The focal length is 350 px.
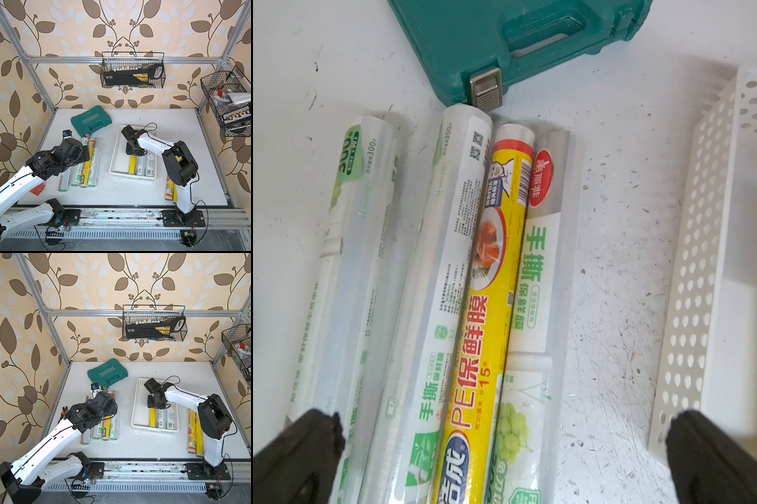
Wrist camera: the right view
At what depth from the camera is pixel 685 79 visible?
39.1 cm

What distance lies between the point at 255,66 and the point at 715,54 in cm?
51.0

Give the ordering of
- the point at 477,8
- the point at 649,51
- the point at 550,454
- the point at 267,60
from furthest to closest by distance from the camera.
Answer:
the point at 649,51 > the point at 267,60 > the point at 477,8 > the point at 550,454

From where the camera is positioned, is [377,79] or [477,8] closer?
[477,8]

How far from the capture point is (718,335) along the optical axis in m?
0.333

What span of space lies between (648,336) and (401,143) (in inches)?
11.61

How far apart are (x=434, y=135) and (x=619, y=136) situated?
0.196 m

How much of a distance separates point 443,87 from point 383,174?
95 mm

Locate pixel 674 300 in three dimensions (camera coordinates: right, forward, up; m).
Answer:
(0.155, 0.324, -0.041)

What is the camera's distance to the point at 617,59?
38.9cm

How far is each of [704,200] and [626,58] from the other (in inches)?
7.26

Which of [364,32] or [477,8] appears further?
[364,32]

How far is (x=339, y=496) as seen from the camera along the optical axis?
28.8cm

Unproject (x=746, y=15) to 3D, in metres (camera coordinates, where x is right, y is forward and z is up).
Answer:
(0.301, 0.420, 0.277)

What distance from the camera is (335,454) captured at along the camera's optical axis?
0.349 feet

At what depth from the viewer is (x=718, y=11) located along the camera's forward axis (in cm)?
41.8

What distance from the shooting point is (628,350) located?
1.067 ft

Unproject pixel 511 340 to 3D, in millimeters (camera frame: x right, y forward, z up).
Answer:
(5, 288, -66)

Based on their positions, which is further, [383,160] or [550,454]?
[383,160]

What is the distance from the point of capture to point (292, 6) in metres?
0.368

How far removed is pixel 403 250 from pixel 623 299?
0.210 m

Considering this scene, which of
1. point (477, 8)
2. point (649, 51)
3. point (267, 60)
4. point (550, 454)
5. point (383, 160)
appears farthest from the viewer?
point (649, 51)

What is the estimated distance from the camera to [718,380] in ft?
1.065
